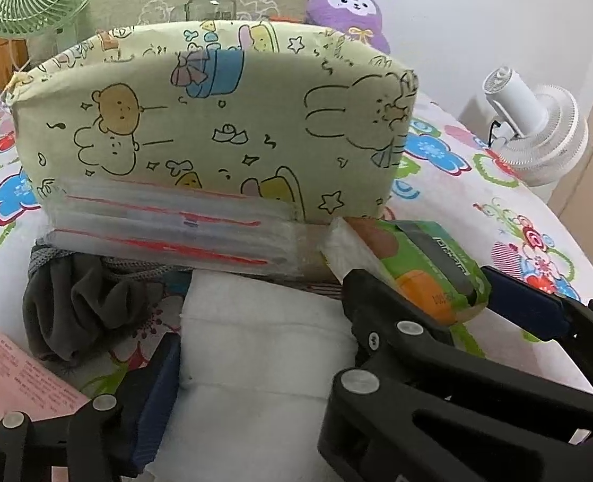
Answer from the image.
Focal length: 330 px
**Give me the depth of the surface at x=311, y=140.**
around 5.7 inches

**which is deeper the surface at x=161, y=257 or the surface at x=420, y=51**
the surface at x=420, y=51

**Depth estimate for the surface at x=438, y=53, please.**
around 24.2 inches

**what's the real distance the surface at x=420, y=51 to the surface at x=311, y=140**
around 26.0 inches

